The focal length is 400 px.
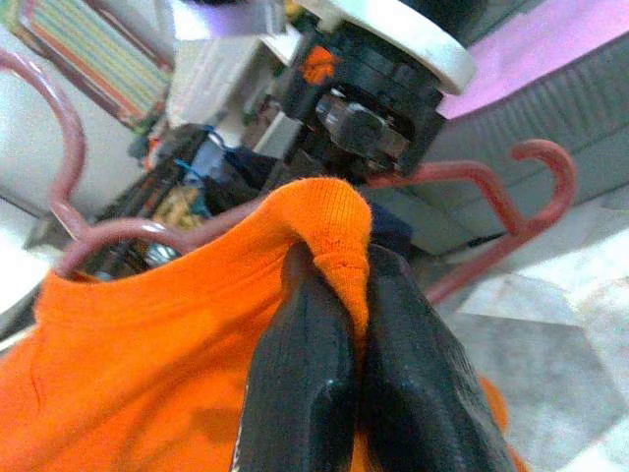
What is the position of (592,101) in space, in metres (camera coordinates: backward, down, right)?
(-0.795, -0.272, 0.555)

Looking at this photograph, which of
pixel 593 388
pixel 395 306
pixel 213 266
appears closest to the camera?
pixel 395 306

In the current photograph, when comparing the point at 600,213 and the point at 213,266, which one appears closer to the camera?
the point at 213,266

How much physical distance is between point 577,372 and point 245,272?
3.176 ft

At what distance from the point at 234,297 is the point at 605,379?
95.2 centimetres

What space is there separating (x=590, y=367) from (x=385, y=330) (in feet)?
3.21

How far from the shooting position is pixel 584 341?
85.9 cm

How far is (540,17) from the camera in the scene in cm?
96.6

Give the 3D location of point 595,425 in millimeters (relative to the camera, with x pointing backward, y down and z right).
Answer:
(-759, 366, 534)

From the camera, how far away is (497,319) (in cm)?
103.6

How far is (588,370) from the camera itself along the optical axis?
2.696 feet

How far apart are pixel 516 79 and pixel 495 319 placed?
591mm

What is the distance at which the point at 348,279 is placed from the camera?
6.7cm

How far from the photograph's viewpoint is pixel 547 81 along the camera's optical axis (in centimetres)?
78.6

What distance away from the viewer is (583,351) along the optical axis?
2.783 ft

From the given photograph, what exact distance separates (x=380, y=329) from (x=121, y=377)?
85mm

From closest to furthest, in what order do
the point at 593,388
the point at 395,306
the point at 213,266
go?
the point at 395,306 < the point at 213,266 < the point at 593,388

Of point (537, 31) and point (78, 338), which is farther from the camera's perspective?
point (537, 31)

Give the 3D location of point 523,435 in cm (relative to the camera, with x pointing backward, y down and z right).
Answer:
(-83.4, 42.4, 43.5)

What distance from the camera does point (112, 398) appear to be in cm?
11.1

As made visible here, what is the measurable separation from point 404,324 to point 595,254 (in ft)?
3.63

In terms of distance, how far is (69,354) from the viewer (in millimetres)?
121
